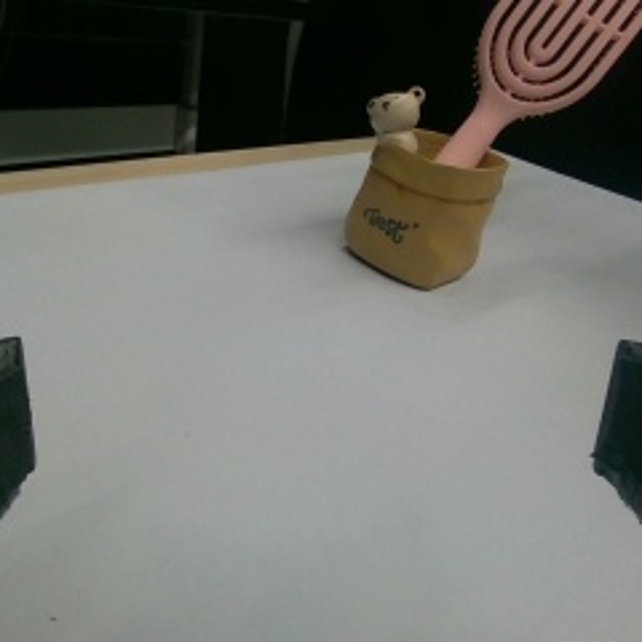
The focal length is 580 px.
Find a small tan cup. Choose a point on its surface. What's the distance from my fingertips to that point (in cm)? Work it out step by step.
Where the fingertips would meet: pixel (311, 359), depth ≈ 11.4 cm
Small tan cup: pixel (426, 201), depth ≈ 32.8 cm
Ahead = object depth - fingertip depth = 32.8 - 11.4 = 21.4 cm
Right of the fingertips ≈ 8.3 cm
Down from the fingertips ≈ -7.5 cm
Distance = √(ahead² + right² + down²) = √(21.4² + 8.3² + (-7.5)²) = 24.1 cm
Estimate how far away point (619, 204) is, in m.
0.596
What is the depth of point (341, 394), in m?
0.259
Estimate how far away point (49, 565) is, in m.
0.168
